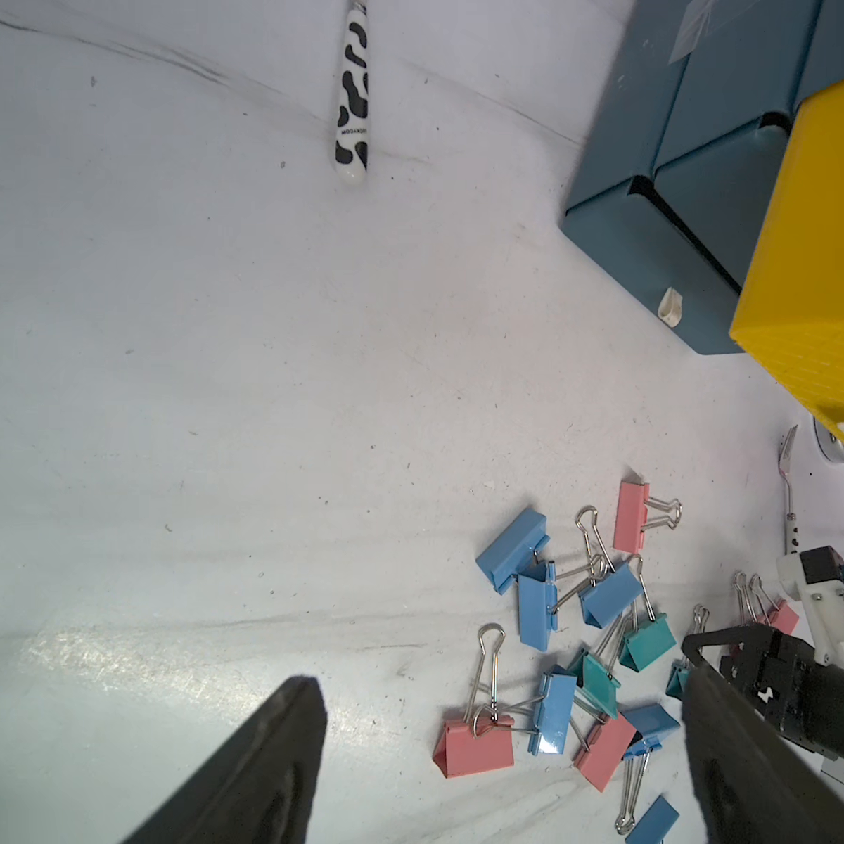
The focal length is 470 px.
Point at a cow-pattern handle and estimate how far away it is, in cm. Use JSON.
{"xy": [350, 133], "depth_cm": 23.8}
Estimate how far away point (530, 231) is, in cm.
31.9
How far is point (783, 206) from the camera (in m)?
0.192
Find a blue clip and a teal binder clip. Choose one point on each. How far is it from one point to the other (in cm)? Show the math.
Blue clip: at (510, 552), depth ≈ 30.4 cm
Teal binder clip: at (650, 640), depth ≈ 38.9 cm
Gap across the image ≈ 14.8 cm
Depth gap = 38.9 − 30.4 = 8.5 cm
Distance = √(gap across the image² + depth gap²) = √(14.8² + 8.5²) = 17.1 cm
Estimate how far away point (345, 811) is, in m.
0.269
